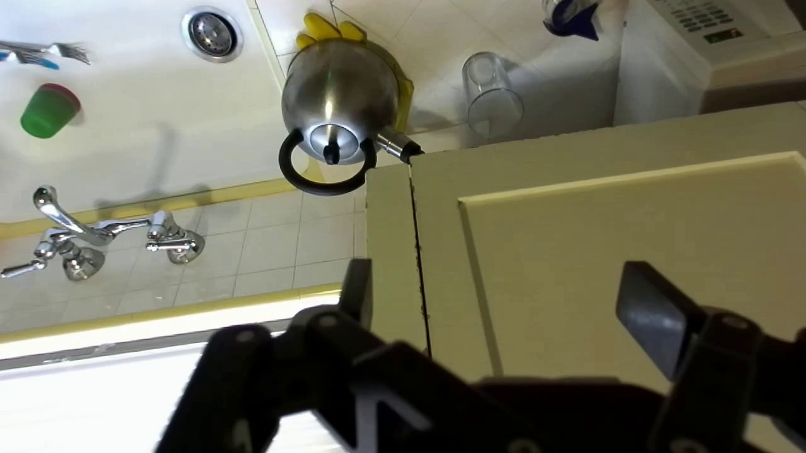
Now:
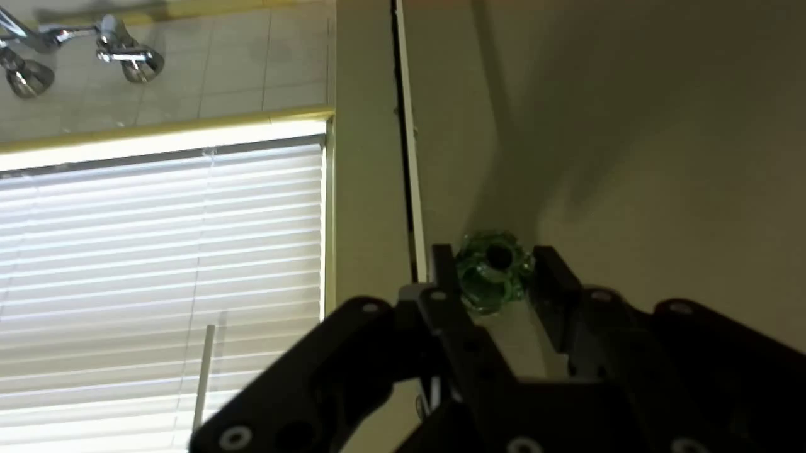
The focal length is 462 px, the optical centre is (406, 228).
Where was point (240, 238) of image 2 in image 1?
hidden
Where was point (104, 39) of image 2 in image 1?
[154, 232]
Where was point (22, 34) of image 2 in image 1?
[81, 231]
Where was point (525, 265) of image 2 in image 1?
moved
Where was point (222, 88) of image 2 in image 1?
[256, 267]
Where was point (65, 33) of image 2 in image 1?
[120, 227]
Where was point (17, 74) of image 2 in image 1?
[73, 261]
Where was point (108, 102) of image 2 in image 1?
[151, 283]
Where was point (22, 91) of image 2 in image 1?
[75, 276]
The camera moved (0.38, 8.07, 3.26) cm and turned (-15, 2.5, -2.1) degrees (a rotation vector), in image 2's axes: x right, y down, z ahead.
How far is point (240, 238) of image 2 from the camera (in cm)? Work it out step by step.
Same point in image 1: hidden, so can't triangulate
Depth by eye ≈ 67.1 cm
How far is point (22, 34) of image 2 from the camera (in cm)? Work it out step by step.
Same point in image 1: (81, 231)
Lens distortion: small
Without the rotation = (81, 231) rotated by (15, -2.5, 2.1) degrees = (39, 92)
Disparity in y = 92 - 34 = 58 px
Pixels from centre = 92 - 228 = -136 px
Depth = (focal length × move down - pixels from centre × move ahead) / disparity = (462 × 8.07 - (-136) × 3.26) / 58 = (3728.34 - (-443.36)) / 58 = 4171.7 / 58 = 71.9 cm
